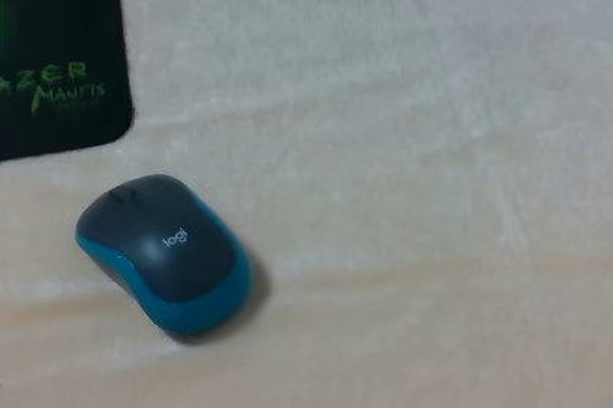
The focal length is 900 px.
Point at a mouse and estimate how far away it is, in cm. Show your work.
Location: (150, 231)
Edges: (127, 293), (212, 210)
Apparent span = √((212 − 127)² + (293 − 210)²) = 119 px
Physical span ≈ 5.3 cm
Depth = focal length × physical span ÷ apparent span = 900 × 5.3 ÷ 119 = 40.1 cm
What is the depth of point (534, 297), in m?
0.413
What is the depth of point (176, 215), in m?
0.409
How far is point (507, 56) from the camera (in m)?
0.527
